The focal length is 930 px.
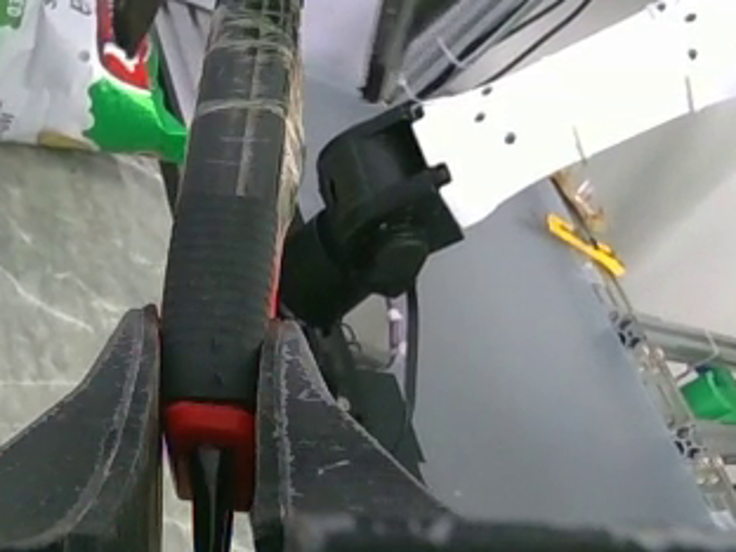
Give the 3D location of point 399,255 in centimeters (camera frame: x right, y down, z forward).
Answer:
(1.8, -1.2, 54.9)

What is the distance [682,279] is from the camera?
1743 millimetres

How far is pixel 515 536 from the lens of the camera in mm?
35

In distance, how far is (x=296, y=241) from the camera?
591 mm

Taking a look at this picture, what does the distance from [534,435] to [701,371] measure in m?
0.385

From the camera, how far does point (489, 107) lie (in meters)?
0.531

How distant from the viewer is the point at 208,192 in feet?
0.479

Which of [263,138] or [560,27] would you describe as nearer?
[263,138]

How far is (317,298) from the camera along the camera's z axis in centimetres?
60.4

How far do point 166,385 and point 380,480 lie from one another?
0.158 ft

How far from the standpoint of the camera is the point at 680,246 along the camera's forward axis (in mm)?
1703

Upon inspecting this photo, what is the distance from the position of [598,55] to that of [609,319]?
0.516m

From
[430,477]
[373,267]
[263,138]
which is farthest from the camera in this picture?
[430,477]

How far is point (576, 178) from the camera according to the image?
3.670 ft

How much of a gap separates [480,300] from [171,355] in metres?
0.697

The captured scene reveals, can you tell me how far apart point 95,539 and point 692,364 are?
104.8 cm

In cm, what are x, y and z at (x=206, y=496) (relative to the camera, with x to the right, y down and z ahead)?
(-2.1, 2.9, 12.0)

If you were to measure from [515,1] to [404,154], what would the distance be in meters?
0.388

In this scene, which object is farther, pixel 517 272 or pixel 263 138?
pixel 517 272

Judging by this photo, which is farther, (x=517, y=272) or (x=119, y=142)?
(x=517, y=272)

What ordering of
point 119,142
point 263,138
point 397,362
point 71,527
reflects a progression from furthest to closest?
point 397,362 → point 119,142 → point 263,138 → point 71,527

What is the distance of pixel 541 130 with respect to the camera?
0.523m

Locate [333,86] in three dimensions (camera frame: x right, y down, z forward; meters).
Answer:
(-0.032, -0.176, 0.850)
